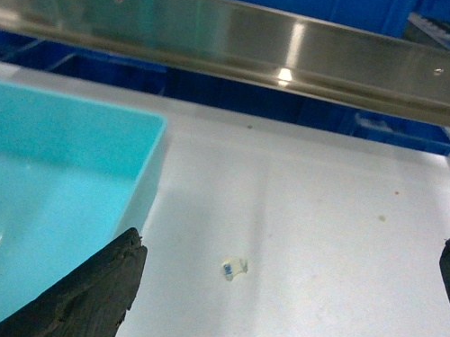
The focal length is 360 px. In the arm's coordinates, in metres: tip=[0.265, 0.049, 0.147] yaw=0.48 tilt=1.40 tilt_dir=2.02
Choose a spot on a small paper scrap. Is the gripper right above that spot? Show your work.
Small paper scrap: pixel (234, 268)
Where the gripper would land: below the picture
Offset right in the picture ≈ 0.001 m
Offset up in the picture ≈ 0.145 m
Picture right, in the arm's axes = (cos(yaw), sin(yaw)) = (cos(0.48), sin(0.48)) = (0.887, 0.462)
Picture up, in the arm's axes = (-sin(yaw), cos(yaw)) = (-0.462, 0.887)
Move = offset right × picture right + offset up × picture up = 0.001 × (0.887, 0.462) + 0.145 × (-0.462, 0.887) = (-0.066, 0.129) m
Goal = tip + move = (0.265, 0.049) + (-0.066, 0.129) = (0.199, 0.178) m
Distance to move = √((-0.066)² + 0.129²) = 0.145 m
Lined up (within 0.02 m)? 0.145 ≥ 0.02, so no
